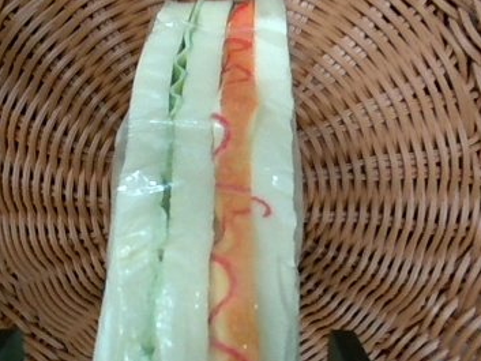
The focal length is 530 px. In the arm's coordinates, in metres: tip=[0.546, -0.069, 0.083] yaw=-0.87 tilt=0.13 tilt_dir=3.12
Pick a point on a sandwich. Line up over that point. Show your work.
Sandwich: at (203, 247)
Going straight down, the gripper lands at: (179, 339)
Offset right in the picture ≈ 0.010 m
Offset up in the picture ≈ 0.040 m
Picture right, in the arm's axes = (cos(yaw), sin(yaw)) = (cos(-0.87), sin(-0.87)) = (0.645, -0.764)
Picture up, in the arm's axes = (-sin(yaw), cos(yaw)) = (0.764, 0.645)
Move = offset right × picture right + offset up × picture up = 0.010 × (0.645, -0.764) + 0.040 × (0.764, 0.645) = (0.037, 0.018) m
Target = tip + move = (0.546, -0.069) + (0.037, 0.018) = (0.583, -0.051) m
Distance to move = √(0.037² + 0.018²) = 0.041 m
Lined up before moving (within 0.02 m)? 0.041 ≥ 0.02, so no
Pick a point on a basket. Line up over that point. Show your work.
Basket: at (433, 109)
Going straight down, the gripper lands at: (179, 339)
Offset right in the picture ≈ 0.093 m
Offset up in the picture ≈ 0.061 m
Picture right, in the arm's axes = (cos(yaw), sin(yaw)) = (cos(-0.87), sin(-0.87)) = (0.645, -0.764)
Picture up, in the arm's axes = (-sin(yaw), cos(yaw)) = (0.764, 0.645)
Move = offset right × picture right + offset up × picture up = 0.093 × (0.645, -0.764) + 0.061 × (0.764, 0.645) = (0.107, -0.032) m
Target = tip + move = (0.546, -0.069) + (0.107, -0.032) = (0.653, -0.101) m
Distance to move = √(0.107² + (-0.032)²) = 0.112 m
Lined up before moving (within 0.02 m)? 0.112 ≥ 0.02, so no
